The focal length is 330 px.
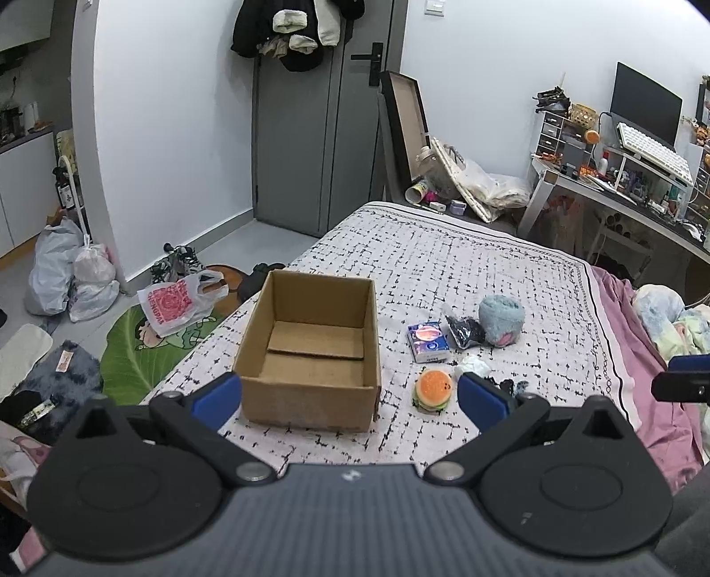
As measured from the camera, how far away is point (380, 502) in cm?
5.1

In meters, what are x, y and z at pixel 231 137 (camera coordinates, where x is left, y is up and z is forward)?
(0.617, 0.815, 1.486)

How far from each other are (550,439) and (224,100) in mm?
1734

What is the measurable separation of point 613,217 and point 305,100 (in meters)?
1.470

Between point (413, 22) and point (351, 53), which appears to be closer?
point (413, 22)

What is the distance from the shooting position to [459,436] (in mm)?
381

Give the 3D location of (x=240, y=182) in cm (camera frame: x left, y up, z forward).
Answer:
(61.4, 62.6, 168.8)

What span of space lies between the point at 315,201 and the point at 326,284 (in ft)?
4.295

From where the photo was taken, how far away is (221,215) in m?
1.643

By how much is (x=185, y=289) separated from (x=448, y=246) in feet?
3.117

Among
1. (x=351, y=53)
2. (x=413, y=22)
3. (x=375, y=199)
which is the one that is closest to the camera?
(x=413, y=22)

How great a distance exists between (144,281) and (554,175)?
1585 mm

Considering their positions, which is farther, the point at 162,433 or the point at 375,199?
the point at 375,199

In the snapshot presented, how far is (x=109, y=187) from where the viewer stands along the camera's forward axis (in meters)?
0.968

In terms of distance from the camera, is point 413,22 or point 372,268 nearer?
point 372,268

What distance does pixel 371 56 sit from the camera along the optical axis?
3.837ft

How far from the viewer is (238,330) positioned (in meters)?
0.489

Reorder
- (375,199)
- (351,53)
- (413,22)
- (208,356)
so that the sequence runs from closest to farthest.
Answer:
(208,356)
(413,22)
(351,53)
(375,199)

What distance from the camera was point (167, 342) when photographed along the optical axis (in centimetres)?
103.9

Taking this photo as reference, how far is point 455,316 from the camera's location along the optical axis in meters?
0.565

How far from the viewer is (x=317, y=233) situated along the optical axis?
1.792m

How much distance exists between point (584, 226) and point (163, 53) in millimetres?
1800

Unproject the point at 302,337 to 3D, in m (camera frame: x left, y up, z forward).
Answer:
(0.075, -0.063, 0.500)
